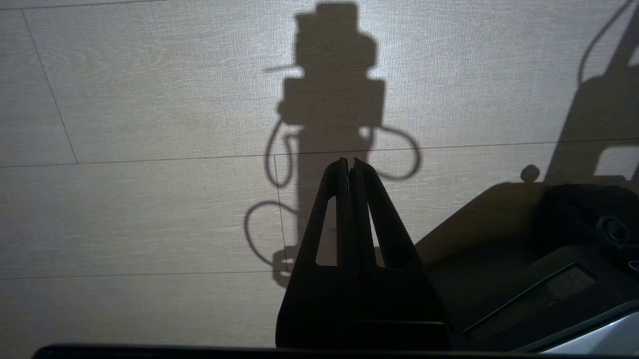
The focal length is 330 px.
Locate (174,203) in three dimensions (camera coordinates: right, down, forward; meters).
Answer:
(-0.218, 0.030, 0.483)

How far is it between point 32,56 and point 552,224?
0.712 metres

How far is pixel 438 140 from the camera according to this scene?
1.444 ft

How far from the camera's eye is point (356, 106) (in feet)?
1.392

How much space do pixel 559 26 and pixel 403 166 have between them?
0.808 ft

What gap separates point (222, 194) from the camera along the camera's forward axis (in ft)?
1.559

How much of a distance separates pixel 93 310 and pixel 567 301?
69.7 cm

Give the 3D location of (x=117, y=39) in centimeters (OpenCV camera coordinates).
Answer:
(-25.2, -17.9, 39.9)

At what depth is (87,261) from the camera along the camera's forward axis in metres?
0.533

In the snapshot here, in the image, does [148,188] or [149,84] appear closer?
[149,84]

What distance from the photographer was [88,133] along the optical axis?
44.6 cm

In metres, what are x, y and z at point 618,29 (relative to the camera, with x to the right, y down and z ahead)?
(0.356, -0.183, 0.383)

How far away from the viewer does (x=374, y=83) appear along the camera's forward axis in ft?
1.354

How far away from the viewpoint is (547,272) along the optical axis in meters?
0.295

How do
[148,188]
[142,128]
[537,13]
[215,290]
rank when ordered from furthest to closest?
[215,290] → [148,188] → [142,128] → [537,13]

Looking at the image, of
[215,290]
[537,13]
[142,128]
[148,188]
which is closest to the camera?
[537,13]

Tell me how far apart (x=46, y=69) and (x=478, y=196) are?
0.610 m

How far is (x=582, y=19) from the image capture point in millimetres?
380

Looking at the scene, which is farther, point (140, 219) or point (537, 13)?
point (140, 219)

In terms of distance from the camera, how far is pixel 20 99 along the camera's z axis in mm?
432

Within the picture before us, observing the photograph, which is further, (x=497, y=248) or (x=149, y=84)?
(x=497, y=248)

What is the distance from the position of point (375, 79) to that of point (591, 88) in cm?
27.7

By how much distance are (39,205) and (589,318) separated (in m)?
0.690
